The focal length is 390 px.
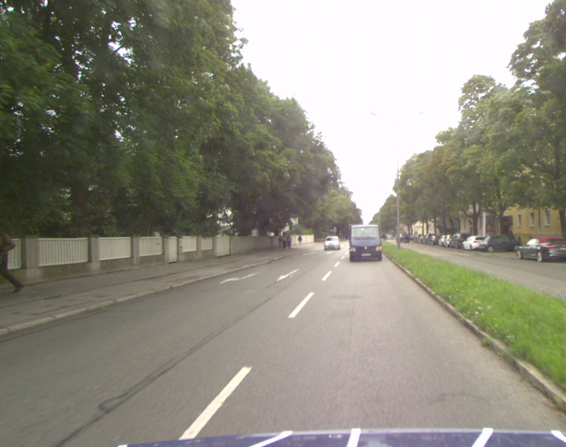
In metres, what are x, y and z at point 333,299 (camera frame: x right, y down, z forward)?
(1.39, 1.96, 9.90)

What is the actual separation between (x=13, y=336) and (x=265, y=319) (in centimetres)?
450

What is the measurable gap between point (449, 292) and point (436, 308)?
53 cm

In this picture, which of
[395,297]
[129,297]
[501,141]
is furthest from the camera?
[501,141]

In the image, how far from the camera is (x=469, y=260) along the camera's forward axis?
68.5ft

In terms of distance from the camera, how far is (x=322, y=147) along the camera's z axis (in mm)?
37024

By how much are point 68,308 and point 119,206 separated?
8.22m

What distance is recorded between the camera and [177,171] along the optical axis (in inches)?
804

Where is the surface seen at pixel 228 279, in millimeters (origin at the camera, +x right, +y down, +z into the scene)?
(-2063, 2322, 16859)

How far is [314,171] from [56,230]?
21346mm

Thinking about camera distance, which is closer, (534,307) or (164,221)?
(534,307)

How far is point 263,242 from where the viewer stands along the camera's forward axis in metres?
40.9

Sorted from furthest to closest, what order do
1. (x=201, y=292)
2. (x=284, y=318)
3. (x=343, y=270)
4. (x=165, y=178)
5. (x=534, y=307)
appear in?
(x=165, y=178)
(x=343, y=270)
(x=201, y=292)
(x=284, y=318)
(x=534, y=307)

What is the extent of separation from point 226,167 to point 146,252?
9758 millimetres

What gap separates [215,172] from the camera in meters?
25.9

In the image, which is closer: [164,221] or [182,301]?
[182,301]

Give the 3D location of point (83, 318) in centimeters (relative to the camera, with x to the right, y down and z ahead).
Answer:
(-435, 218, 985)

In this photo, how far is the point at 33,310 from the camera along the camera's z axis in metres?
10.4

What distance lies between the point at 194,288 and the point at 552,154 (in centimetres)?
2577

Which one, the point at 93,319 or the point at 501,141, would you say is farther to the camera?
the point at 501,141

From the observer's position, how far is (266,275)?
17722 millimetres

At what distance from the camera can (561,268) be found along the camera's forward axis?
640 inches

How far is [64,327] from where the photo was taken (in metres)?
8.93
